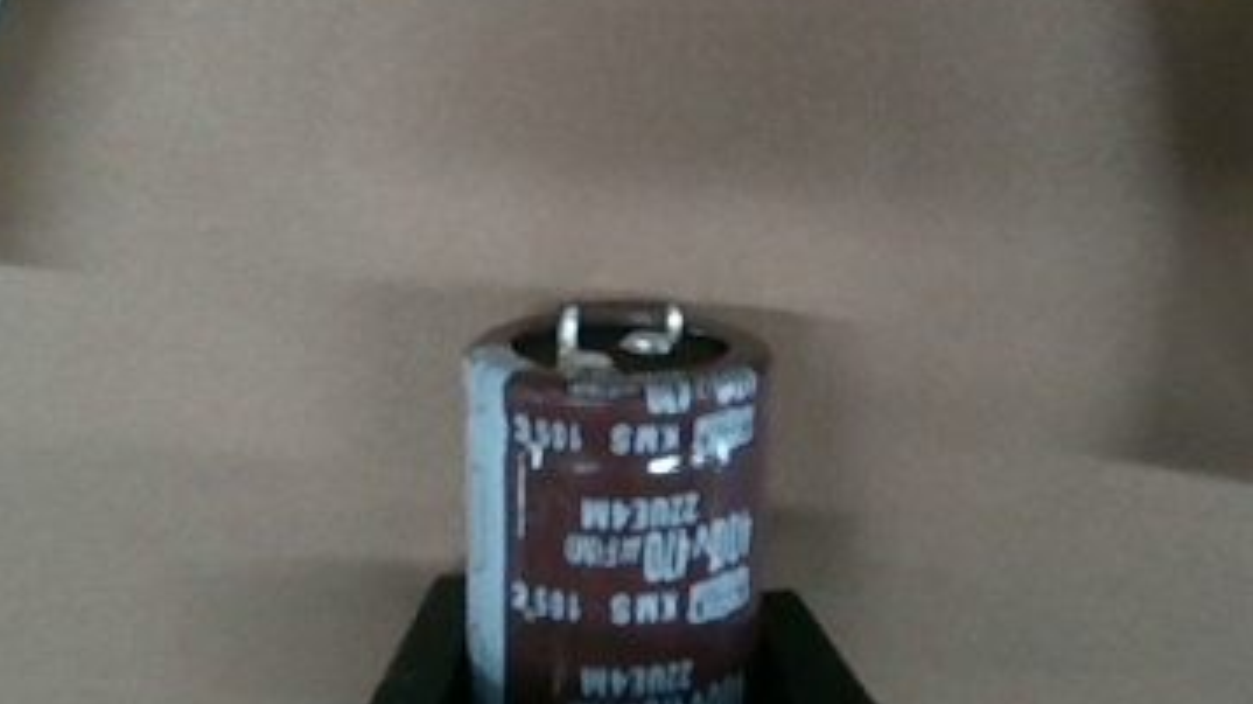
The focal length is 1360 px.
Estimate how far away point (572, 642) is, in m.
0.123
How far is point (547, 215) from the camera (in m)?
0.151
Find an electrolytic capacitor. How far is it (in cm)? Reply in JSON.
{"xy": [617, 576], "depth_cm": 12.2}
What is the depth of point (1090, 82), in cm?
14.9
